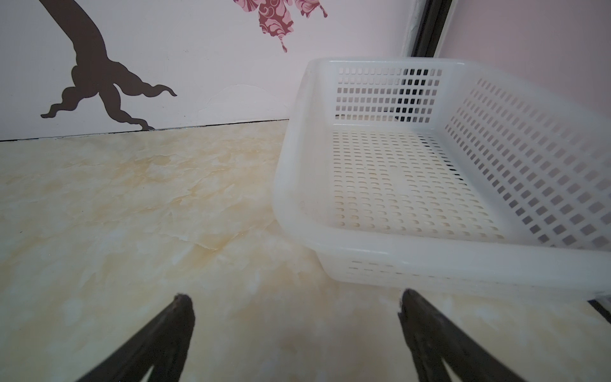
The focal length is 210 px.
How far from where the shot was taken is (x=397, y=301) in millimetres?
179

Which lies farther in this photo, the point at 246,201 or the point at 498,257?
the point at 246,201

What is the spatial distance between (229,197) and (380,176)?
20.2 cm

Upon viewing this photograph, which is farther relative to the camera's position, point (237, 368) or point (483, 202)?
point (483, 202)

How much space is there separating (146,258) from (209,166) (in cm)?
14.6

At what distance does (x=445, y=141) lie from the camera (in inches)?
13.65

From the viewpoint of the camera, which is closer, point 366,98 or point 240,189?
point 240,189

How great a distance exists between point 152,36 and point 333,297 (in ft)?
1.567

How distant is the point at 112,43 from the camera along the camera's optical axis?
37.3 centimetres

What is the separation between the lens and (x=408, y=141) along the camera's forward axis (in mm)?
356

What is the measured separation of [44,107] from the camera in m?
0.410

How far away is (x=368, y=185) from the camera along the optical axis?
0.919 ft

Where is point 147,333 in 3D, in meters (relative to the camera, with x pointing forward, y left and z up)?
(0.071, 0.049, -0.047)

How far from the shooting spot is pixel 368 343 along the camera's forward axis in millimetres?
158

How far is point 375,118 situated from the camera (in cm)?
38.5

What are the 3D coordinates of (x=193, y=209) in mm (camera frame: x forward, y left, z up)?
(261, 126, -32)

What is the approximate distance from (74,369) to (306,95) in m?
0.287
